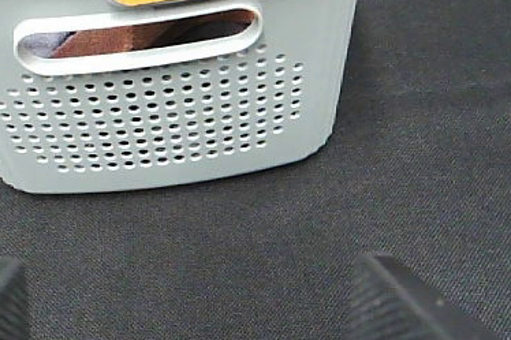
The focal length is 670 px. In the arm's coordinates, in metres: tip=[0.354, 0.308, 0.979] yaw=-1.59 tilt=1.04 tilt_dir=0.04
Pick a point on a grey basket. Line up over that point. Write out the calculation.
Grey basket: at (160, 129)
Spot straight below the gripper: below the picture
Gap right in the picture ≈ -0.028 m
Gap up in the picture ≈ 0.192 m
Picture right, in the arm's axes = (cos(yaw), sin(yaw)) = (cos(-1.59), sin(-1.59)) = (-0.019, -1.000)
Picture up, in the arm's axes = (-sin(yaw), cos(yaw)) = (1.000, -0.019)
Move = gap right × picture right + gap up × picture up = -0.028 × (-0.019, -1.000) + 0.192 × (1.000, -0.019) = (0.193, 0.024) m
Goal = tip + move = (0.354, 0.308) + (0.193, 0.024) = (0.547, 0.332) m
Distance to move = √(0.193² + 0.024²) = 0.194 m
Lined up before moving (within 0.02 m)? 0.194 ≥ 0.02, so no
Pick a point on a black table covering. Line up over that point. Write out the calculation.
Black table covering: at (476, 101)
Spot straight below the gripper: below the picture
Gap right in the picture ≈ 0.181 m
Gap up in the picture ≈ 0.256 m
Picture right, in the arm's axes = (cos(yaw), sin(yaw)) = (cos(-1.59), sin(-1.59)) = (-0.019, -1.000)
Picture up, in the arm's axes = (-sin(yaw), cos(yaw)) = (1.000, -0.019)
Move = gap right × picture right + gap up × picture up = 0.181 × (-0.019, -1.000) + 0.256 × (1.000, -0.019) = (0.253, -0.186) m
Goal = tip + move = (0.354, 0.308) + (0.253, -0.186) = (0.607, 0.122) m
Distance to move = √(0.253² + (-0.186)²) = 0.314 m
Lined up before moving (within 0.02 m)? 0.314 ≥ 0.02, so no
